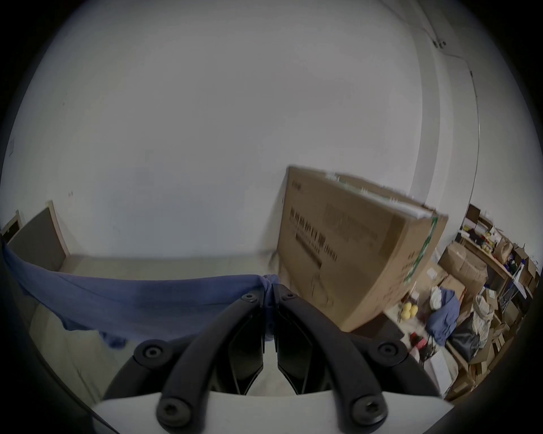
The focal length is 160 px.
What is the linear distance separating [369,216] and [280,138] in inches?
21.97

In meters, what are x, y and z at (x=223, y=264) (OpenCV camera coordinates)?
(-0.234, 0.233, 0.746)

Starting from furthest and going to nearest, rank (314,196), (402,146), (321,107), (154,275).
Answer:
(402,146) > (321,107) > (154,275) > (314,196)

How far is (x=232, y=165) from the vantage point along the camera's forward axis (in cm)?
68.1

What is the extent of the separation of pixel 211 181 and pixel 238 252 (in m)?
0.410

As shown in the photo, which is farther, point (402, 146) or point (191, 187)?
point (402, 146)

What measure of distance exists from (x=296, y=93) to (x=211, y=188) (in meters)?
0.605

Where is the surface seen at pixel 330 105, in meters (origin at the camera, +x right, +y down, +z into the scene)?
(0.312, -0.592, 0.677)

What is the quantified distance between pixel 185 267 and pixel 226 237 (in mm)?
263

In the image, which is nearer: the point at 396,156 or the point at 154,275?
the point at 154,275

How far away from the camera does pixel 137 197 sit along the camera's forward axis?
0.568 m

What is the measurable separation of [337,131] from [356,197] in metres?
0.621

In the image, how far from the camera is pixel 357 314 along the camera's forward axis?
37.1 centimetres

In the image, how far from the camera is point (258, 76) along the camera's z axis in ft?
1.717

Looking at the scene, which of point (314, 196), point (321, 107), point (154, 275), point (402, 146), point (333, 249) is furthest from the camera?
point (402, 146)

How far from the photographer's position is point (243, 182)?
734 millimetres

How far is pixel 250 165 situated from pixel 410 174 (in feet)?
5.378

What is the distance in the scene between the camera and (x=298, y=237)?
612mm

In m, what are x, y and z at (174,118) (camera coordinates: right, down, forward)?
(-0.396, -0.406, 0.497)

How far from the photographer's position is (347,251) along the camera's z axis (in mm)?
375

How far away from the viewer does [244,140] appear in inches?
25.46

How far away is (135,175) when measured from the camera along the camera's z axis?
52.7 cm

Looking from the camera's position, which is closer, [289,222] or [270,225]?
[289,222]
